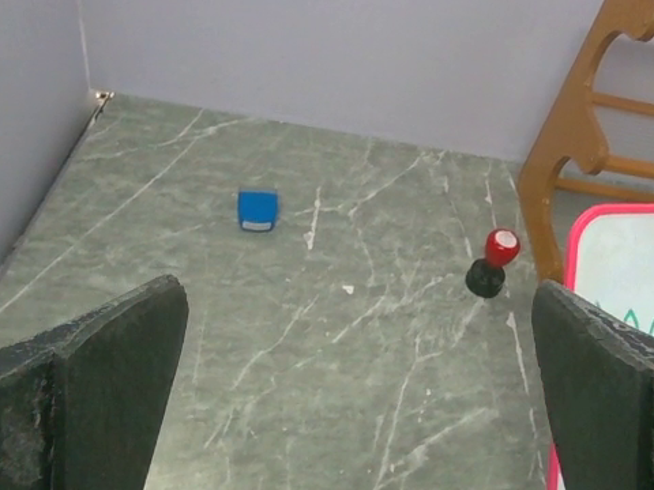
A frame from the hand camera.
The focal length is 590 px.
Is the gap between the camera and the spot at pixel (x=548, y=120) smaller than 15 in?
No

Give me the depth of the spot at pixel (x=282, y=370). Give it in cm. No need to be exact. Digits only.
55

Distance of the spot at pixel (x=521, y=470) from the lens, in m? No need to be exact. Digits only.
0.51

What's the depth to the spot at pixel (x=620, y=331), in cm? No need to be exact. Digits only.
10

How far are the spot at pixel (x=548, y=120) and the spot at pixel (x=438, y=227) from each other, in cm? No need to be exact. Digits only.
19

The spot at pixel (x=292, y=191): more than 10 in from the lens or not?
Yes

